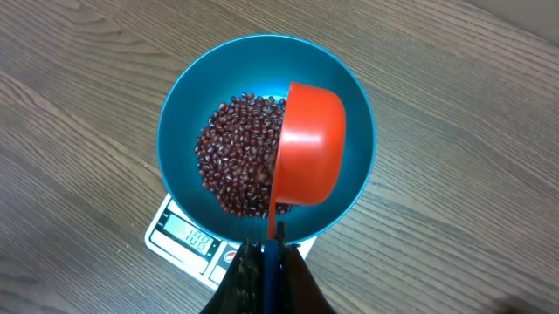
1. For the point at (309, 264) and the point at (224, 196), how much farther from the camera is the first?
4.0 centimeters.
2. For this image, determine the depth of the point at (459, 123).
Somewhere near 31.7 centimeters.
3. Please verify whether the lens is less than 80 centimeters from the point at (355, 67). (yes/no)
Yes.
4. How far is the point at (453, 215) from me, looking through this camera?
Depth: 29.9 centimeters.
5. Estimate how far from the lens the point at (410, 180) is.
30.7 centimeters.
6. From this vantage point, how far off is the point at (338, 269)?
Somewhere near 29.2 centimeters.
